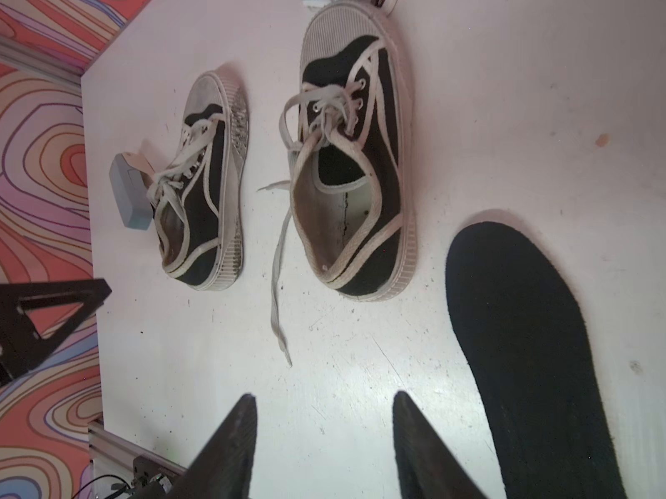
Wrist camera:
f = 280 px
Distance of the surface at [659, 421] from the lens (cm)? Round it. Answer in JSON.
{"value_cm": 18}
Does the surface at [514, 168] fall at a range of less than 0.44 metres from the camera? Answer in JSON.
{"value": true}
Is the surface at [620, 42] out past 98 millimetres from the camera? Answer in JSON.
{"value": true}
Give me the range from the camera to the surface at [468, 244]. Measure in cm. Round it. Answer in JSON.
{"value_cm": 23}
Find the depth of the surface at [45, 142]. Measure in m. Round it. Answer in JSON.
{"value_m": 0.59}
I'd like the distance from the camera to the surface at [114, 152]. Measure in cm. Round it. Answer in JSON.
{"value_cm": 54}
